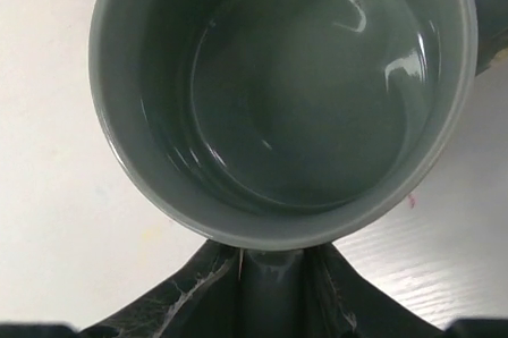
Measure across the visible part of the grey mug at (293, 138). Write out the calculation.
Physical size ≈ 7.4 cm
Opposite edges: (108, 138), (446, 138)
Apparent size = 446 - 108 = 338 px
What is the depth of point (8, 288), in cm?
35.2
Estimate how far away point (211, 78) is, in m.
0.142
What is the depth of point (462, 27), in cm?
9.8
